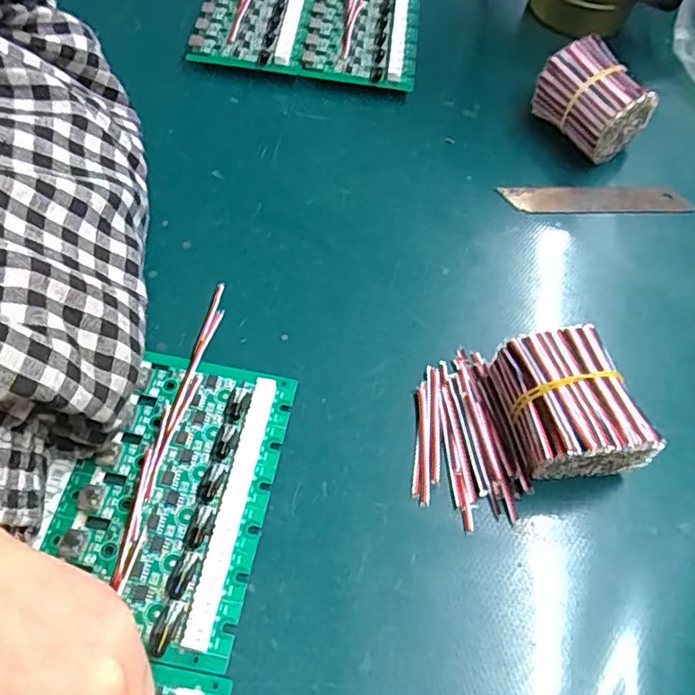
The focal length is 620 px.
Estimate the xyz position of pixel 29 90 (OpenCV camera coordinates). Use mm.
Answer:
(-117, -94, 227)

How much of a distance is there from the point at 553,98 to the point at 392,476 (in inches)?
8.79

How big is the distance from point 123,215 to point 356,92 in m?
0.174

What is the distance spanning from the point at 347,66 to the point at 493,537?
268 millimetres

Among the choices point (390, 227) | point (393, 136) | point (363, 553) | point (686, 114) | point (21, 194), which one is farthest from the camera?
point (686, 114)

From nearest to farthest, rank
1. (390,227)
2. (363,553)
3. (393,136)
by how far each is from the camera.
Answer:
1. (363,553)
2. (390,227)
3. (393,136)

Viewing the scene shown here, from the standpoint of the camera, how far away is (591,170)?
0.331 metres

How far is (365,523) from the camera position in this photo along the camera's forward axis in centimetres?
22.4

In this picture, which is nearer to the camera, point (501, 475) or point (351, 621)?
point (351, 621)

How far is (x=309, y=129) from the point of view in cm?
33.3

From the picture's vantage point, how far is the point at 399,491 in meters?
0.231

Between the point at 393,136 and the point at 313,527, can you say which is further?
the point at 393,136

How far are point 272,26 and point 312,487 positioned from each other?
0.888 ft

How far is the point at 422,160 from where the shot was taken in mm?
323

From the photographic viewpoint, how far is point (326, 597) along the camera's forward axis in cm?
21.0

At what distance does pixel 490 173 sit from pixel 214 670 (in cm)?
26.1

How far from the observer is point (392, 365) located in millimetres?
259

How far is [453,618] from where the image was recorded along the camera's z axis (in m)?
0.209

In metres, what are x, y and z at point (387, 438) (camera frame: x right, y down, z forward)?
(0.016, 0.036, 0.242)

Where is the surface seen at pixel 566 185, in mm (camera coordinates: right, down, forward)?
(115, -85, 324)

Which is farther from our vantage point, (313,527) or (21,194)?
(313,527)

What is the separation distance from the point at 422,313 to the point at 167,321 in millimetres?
110

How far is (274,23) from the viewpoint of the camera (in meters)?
0.358
